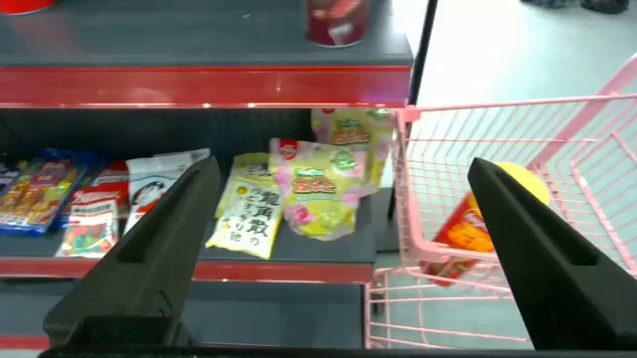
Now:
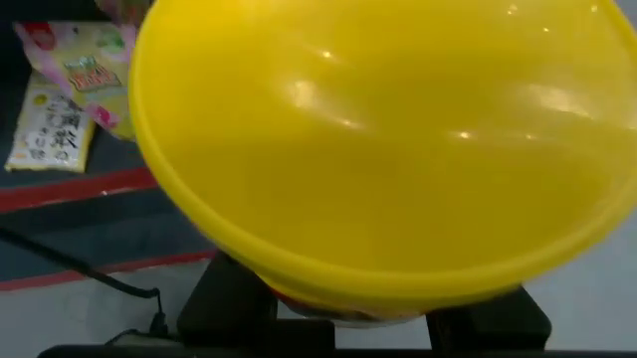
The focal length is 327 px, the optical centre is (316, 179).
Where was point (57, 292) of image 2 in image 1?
out of view
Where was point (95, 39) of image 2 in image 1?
[330, 157]
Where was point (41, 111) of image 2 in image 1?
[241, 200]
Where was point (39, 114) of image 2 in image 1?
[240, 202]
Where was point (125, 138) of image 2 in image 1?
[308, 234]
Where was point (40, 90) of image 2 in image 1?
[242, 182]
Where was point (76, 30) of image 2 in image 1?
[317, 148]
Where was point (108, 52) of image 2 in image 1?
[337, 167]
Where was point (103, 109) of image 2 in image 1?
[305, 209]
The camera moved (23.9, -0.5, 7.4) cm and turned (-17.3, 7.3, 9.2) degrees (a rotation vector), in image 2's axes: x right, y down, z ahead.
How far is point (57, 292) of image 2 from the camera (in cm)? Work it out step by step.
In image 1: out of view, so can't triangulate
Depth by eye ≈ 91.6 cm
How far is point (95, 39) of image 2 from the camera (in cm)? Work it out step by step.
In image 1: (330, 157)
Lens distortion: small
Corrected for the turn = (330, 157) rotated by (17.3, -7.3, -9.2) degrees = (275, 54)
Disparity in x = 275 − 95 = 180 px
Pixels from centre = 275 − 316 = -41 px
Depth = (focal length × move right − pixels from centre × move ahead) / disparity = (327 × 23.9 − (-41) × 7.4) / 180 = (7815.3 − (-303.4)) / 180 = 8118.7 / 180 = 45.1 cm
